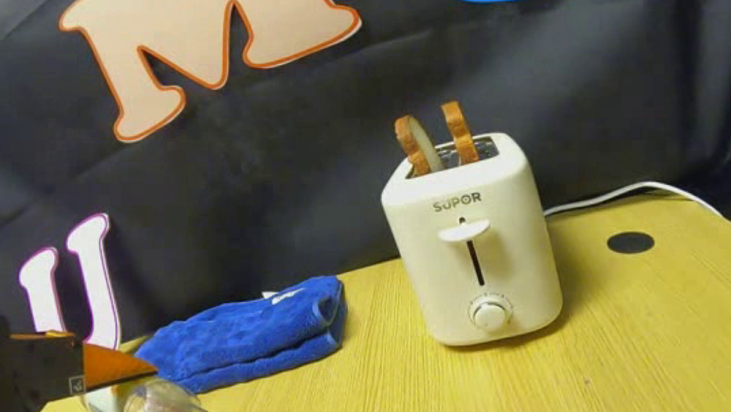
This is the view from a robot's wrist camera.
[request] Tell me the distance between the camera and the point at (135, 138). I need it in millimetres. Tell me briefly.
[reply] 595 millimeters, roughly.
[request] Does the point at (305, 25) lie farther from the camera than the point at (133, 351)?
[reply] No
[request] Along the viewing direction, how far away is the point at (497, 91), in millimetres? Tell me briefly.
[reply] Roughly 533 millimeters from the viewpoint.
